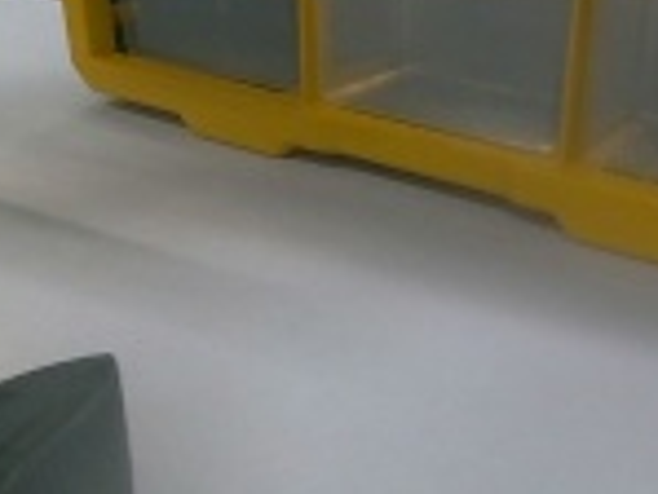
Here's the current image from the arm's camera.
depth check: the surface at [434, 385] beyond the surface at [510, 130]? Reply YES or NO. NO.
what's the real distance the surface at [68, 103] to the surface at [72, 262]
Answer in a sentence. The distance of the surface at [68, 103] from the surface at [72, 262] is about 176 millimeters.
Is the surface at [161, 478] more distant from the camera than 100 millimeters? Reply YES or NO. YES.
